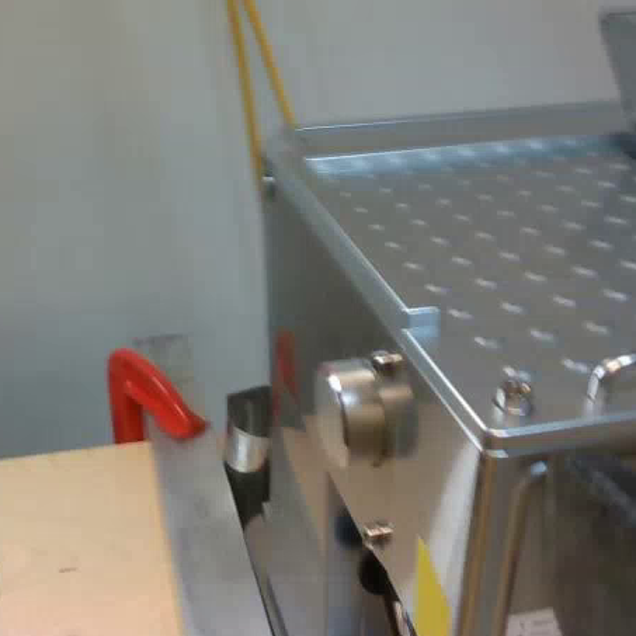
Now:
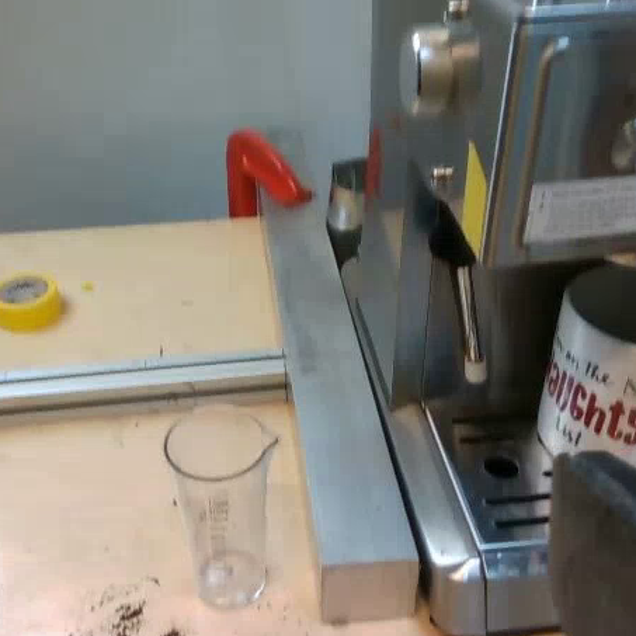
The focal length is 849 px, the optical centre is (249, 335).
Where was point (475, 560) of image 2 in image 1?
out of view
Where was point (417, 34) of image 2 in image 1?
[336, 375]
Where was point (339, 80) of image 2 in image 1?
[226, 280]
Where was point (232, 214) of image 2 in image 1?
[116, 439]
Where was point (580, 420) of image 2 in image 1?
out of view
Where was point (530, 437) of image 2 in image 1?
out of view
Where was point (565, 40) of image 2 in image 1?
[541, 466]
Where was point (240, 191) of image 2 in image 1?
[124, 414]
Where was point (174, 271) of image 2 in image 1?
[51, 523]
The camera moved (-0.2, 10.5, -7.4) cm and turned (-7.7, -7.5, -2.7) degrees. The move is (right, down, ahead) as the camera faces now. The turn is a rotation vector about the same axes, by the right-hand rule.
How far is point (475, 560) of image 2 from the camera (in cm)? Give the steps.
Match in image 1: out of view, so can't triangulate
Estimated depth ≈ 43.1 cm
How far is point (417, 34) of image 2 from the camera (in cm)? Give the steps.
Match in image 1: (336, 375)
Lens distortion: small
With the camera's turn undone = (336, 375) rotated by (7.7, 7.5, 2.7) degrees = (452, 267)
Parallax in y = 267 − 34 = 233 px
Pixels from centre = 267 − 335 = -68 px
Depth = (focal length × move down − pixels from centre × move ahead) ÷ parallax = (849 × 10.5 − (-68) × (-7.4)) ÷ 233 = (8914.5 − 503.2) ÷ 233 = 8411.3 ÷ 233 = 36.1 cm
